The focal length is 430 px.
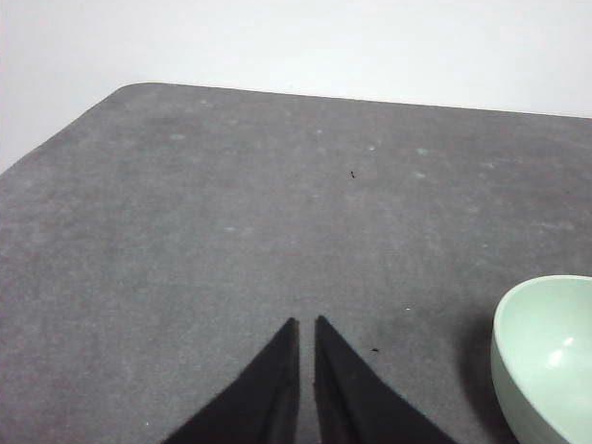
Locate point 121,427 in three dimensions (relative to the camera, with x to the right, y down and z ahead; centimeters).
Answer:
(-8.7, 10.2, 21.9)

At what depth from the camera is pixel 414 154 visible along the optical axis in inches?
20.91

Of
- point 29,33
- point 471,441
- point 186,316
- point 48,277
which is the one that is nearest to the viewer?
point 471,441

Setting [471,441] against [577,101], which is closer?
[471,441]

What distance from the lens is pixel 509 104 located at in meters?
0.694

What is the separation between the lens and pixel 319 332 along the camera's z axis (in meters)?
0.109

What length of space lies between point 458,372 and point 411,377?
0.031m

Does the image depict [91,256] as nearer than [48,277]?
No

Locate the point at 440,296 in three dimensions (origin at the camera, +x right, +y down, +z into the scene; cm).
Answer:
(10.6, 5.5, 31.5)

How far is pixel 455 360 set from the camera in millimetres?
268

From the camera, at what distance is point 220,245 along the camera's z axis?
351 millimetres

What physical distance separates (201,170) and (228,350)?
0.242 m

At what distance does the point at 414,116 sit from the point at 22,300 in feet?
1.808

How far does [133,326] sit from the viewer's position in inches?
10.81

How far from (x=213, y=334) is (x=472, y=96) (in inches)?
23.49

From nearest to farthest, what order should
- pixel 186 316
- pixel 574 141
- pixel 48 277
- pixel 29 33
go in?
pixel 186 316 < pixel 48 277 < pixel 574 141 < pixel 29 33

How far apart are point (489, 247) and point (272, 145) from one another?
275 mm

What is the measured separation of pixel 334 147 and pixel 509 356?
0.347 metres

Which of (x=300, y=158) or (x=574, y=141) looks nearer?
(x=300, y=158)

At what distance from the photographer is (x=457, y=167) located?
0.509 m

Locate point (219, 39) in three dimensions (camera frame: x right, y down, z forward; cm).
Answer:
(-11.3, -27.0, 65.3)

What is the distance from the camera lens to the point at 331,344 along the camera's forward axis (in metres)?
0.102

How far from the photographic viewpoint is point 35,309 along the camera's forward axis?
11.09 inches
